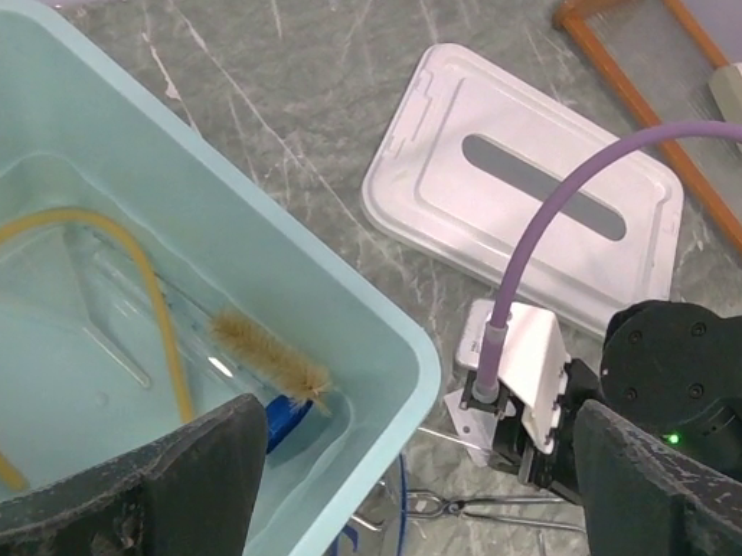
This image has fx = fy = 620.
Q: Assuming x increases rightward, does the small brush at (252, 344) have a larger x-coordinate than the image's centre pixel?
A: no
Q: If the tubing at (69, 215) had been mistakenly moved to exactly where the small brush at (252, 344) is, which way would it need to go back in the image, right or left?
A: left
